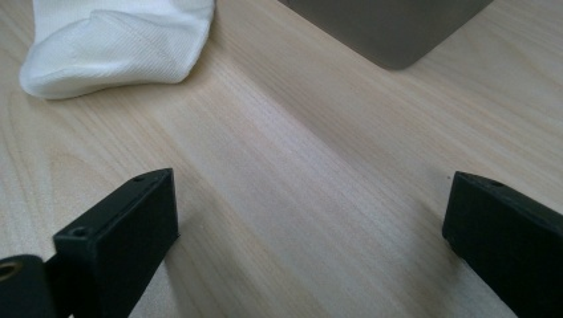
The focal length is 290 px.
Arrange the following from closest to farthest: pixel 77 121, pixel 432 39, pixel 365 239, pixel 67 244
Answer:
pixel 67 244 < pixel 365 239 < pixel 77 121 < pixel 432 39

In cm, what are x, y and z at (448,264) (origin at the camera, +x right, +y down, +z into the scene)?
(5.4, 3.4, 9.3)

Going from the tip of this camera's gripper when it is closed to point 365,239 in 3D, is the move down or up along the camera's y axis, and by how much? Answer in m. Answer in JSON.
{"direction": "down", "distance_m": 0.020}

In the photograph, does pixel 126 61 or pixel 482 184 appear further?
pixel 126 61

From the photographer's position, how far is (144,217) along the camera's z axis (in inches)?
2.57

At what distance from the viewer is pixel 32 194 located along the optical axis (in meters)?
0.104

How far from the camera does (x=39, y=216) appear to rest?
0.100 m

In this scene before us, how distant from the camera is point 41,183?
106mm

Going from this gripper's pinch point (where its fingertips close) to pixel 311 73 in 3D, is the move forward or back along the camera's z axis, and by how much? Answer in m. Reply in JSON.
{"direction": "forward", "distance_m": 0.018}

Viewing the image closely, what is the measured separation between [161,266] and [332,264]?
0.181 feet

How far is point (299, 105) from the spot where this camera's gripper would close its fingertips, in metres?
0.031

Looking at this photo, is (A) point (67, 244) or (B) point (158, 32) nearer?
(A) point (67, 244)

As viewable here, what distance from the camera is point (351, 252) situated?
9.4 cm

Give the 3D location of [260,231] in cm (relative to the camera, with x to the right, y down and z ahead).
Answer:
(-0.7, 2.5, 9.8)

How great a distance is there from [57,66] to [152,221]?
88 mm

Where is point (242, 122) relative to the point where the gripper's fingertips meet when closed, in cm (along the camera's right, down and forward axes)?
(-2.5, -2.1, 0.6)

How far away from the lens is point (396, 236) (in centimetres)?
9.7

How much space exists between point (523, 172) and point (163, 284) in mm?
134

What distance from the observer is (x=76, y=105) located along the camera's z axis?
12.3cm

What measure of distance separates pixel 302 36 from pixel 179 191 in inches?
3.70

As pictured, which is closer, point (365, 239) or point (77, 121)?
point (365, 239)

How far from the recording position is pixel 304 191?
0.104 metres

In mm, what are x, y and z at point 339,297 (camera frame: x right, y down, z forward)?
(18, 43, 88)

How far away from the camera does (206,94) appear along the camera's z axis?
0.410ft

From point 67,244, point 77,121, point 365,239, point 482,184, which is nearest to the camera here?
point 67,244

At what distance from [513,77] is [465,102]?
30 mm
